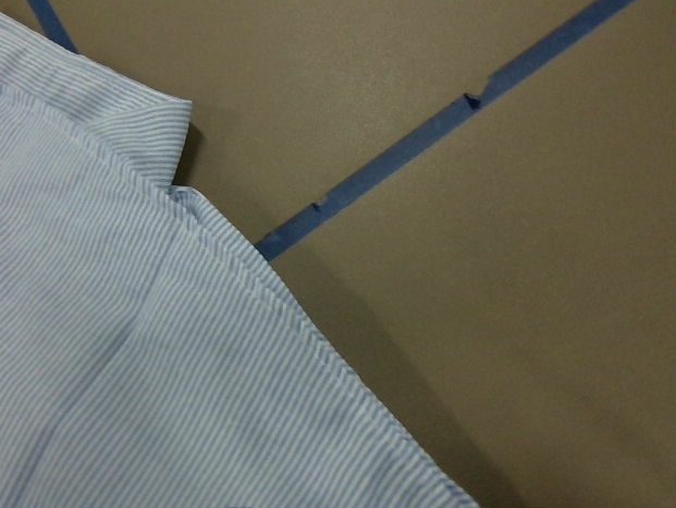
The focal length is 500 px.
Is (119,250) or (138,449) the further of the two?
(119,250)

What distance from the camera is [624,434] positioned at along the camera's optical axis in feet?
0.486

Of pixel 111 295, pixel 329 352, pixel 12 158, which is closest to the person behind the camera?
pixel 329 352

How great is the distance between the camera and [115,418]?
6.64 inches

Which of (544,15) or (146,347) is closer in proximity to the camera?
(146,347)

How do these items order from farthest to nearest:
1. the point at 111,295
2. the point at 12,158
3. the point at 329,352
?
the point at 12,158 → the point at 111,295 → the point at 329,352

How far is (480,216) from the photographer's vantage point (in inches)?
6.94

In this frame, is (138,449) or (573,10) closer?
(138,449)

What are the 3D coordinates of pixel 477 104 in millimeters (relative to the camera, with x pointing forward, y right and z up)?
(190, 53, 57)

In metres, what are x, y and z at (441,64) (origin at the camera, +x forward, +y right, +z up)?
(0.199, 0.041, 0.075)

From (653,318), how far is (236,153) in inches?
6.38

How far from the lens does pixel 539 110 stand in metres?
0.186

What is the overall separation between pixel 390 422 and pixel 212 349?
65 mm

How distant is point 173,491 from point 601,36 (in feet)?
0.727

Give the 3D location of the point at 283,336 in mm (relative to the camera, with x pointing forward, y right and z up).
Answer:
(168, -18, -27)

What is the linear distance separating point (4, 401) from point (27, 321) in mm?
29

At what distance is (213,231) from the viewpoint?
0.187 metres

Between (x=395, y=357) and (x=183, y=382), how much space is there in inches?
2.87

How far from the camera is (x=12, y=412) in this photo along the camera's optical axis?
173 mm

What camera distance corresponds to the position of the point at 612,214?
0.553 feet

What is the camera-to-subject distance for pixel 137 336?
0.582ft

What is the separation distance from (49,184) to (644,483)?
235mm

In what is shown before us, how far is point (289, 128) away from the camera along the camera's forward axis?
0.674ft
